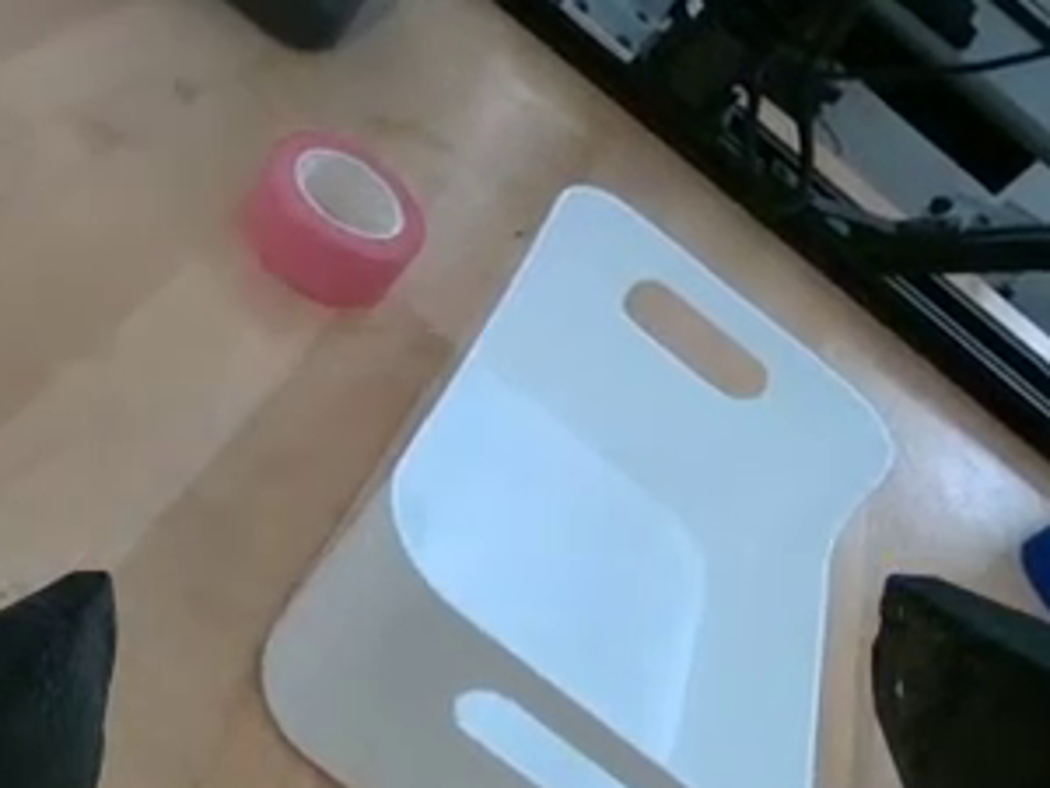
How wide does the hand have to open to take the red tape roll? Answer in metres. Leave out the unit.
0.057
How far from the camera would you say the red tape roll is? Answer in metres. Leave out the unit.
0.403
